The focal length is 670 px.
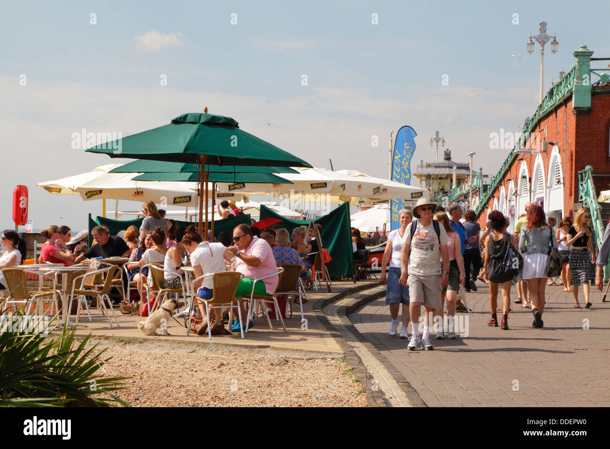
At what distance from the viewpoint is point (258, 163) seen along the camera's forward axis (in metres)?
10.8

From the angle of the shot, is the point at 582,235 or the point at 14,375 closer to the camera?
the point at 14,375

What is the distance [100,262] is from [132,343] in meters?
2.49

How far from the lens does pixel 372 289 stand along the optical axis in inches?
679

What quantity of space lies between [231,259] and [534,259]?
4.92 m

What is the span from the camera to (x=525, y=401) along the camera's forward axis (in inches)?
227

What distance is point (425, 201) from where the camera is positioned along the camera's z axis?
29.1 feet

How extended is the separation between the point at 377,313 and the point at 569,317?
3.50 meters

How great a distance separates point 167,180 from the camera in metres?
13.4

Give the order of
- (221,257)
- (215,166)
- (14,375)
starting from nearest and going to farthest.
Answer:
(14,375), (221,257), (215,166)

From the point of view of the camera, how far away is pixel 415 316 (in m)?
8.66

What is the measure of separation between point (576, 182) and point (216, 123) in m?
17.8

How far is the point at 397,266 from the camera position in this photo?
9484 millimetres

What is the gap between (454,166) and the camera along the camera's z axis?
241 ft

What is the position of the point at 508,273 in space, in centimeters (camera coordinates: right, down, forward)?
(316, 75, 1037)

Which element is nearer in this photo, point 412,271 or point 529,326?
point 412,271

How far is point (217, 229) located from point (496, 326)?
7.81m

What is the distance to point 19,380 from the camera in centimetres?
420

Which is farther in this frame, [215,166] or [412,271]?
[215,166]

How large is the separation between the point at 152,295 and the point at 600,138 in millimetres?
18452
